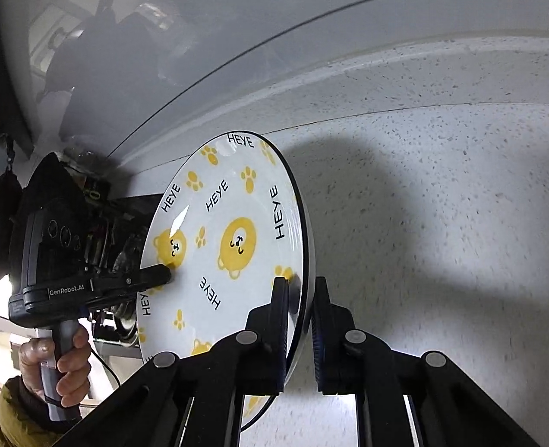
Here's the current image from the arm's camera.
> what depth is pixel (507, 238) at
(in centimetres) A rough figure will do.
10 cm
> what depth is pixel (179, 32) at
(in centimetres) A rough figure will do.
20 cm
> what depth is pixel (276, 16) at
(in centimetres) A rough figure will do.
17 cm
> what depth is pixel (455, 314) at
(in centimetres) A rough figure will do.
11 cm
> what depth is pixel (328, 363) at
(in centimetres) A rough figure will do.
7 cm
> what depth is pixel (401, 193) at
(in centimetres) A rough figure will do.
15 cm
